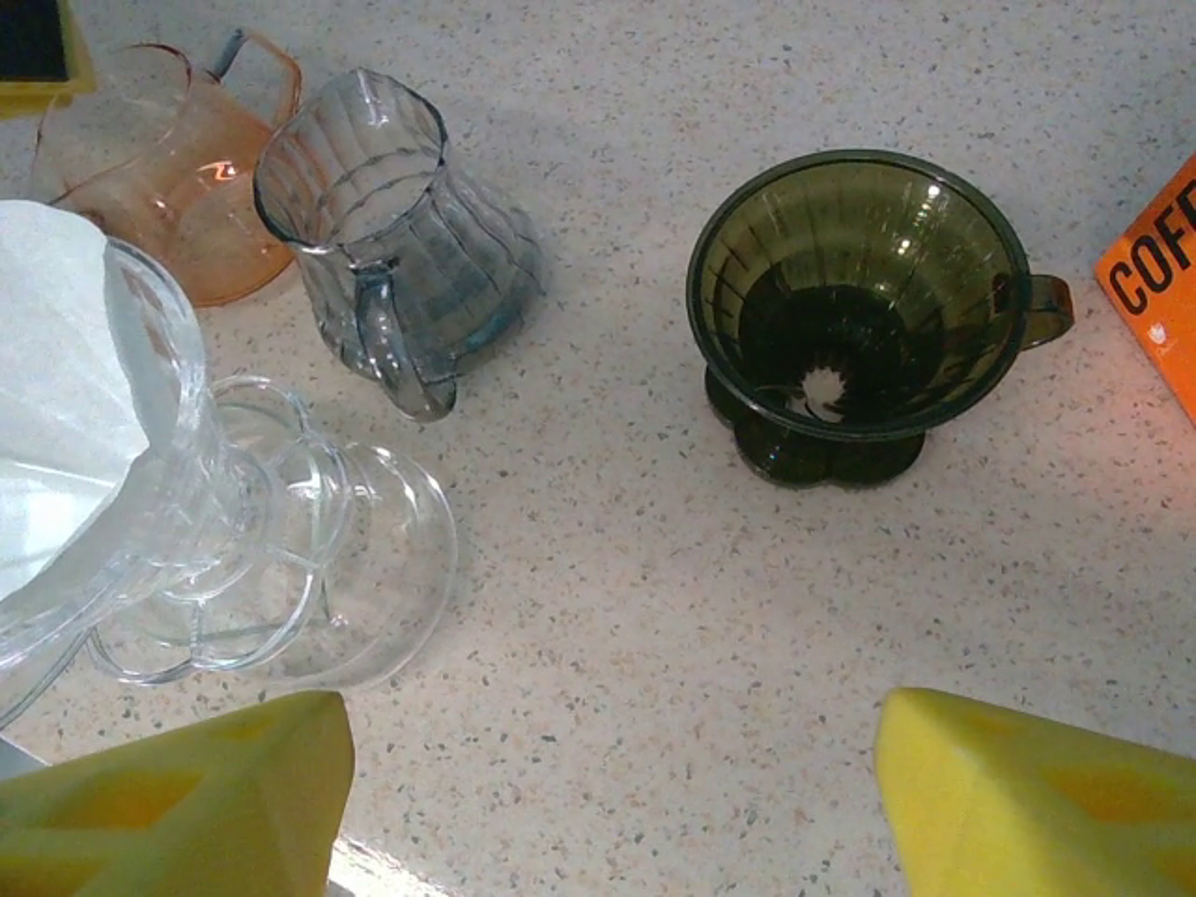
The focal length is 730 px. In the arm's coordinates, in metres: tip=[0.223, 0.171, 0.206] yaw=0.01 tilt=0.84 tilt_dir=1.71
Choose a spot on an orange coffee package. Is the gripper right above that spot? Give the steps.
Orange coffee package: pixel (1155, 281)
Going straight down, the gripper lands at: (689, 735)
Error right in the image ≈ 0.184 m
Error up in the image ≈ 0.155 m
Image right, in the arm's axes = (cos(yaw), sin(yaw)) = (cos(0.01), sin(0.01)) = (1.000, 0.010)
Image up, in the arm's axes = (-sin(yaw), cos(yaw)) = (-0.010, 1.000)
Move = error right × image right + error up × image up = 0.184 × (1.000, 0.010) + 0.155 × (-0.010, 1.000) = (0.182, 0.157) m
Goal = tip + move = (0.223, 0.171) + (0.182, 0.157) = (0.405, 0.328) m
Length of the move = √(0.182² + 0.157²) = 0.240 m
Lined up (within 0.02 m)? 0.240 ≥ 0.02, so no
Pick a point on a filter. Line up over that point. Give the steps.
Filter: pixel (56, 374)
Going straight down, the gripper lands at: (689, 735)
Error right in the image ≈ -0.153 m
Error up in the image ≈ 0.090 m
Image right, in the arm's axes = (cos(yaw), sin(yaw)) = (cos(0.01), sin(0.01)) = (1.000, 0.010)
Image up, in the arm's axes = (-sin(yaw), cos(yaw)) = (-0.010, 1.000)
Move = error right × image right + error up × image up = -0.153 × (1.000, 0.010) + 0.090 × (-0.010, 1.000) = (-0.154, 0.088) m
Goal = tip + move = (0.223, 0.171) + (-0.154, 0.088) = (0.069, 0.259) m
Length of the move = √((-0.154)² + 0.088²) = 0.177 m
Lined up to begin with (within 0.02 m)? 0.177 ≥ 0.02, so no
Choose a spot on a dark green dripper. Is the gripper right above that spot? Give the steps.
Dark green dripper: pixel (856, 299)
Going straight down, the gripper lands at: (689, 735)
Error right in the image ≈ 0.076 m
Error up in the image ≈ 0.156 m
Image right, in the arm's axes = (cos(yaw), sin(yaw)) = (cos(0.01), sin(0.01)) = (1.000, 0.010)
Image up, in the arm's axes = (-sin(yaw), cos(yaw)) = (-0.010, 1.000)
Move = error right × image right + error up × image up = 0.076 × (1.000, 0.010) + 0.156 × (-0.010, 1.000) = (0.074, 0.157) m
Goal = tip + move = (0.223, 0.171) + (0.074, 0.157) = (0.297, 0.328) m
Length of the move = √(0.074² + 0.157²) = 0.174 m
Lined up (within 0.02 m)? 0.174 ≥ 0.02, so no
